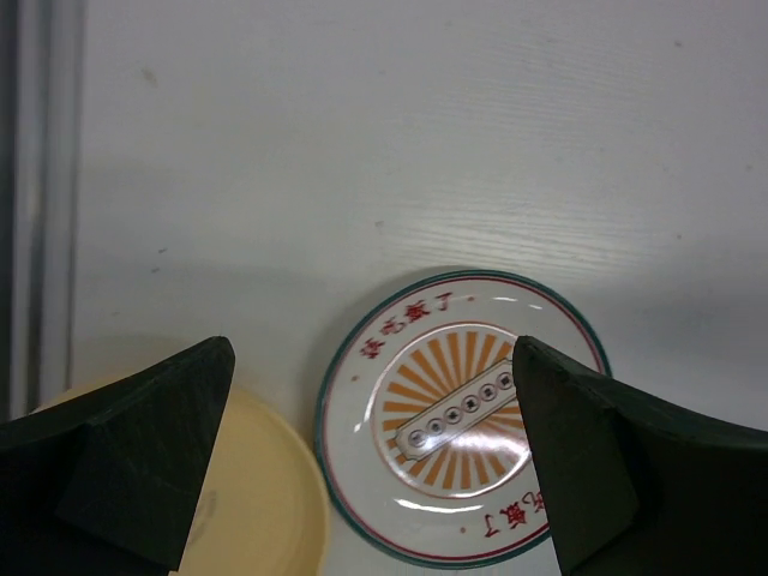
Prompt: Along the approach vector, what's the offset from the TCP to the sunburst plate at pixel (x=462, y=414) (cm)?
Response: around 5.4 centimeters

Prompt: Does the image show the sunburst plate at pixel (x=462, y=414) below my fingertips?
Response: yes

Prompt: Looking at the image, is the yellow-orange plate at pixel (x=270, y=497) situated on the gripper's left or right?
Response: left

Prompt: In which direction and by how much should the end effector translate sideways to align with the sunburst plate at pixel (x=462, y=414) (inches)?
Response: right 2.2 inches

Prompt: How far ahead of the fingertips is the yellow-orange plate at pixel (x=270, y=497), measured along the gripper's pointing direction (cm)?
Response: around 0.7 centimeters

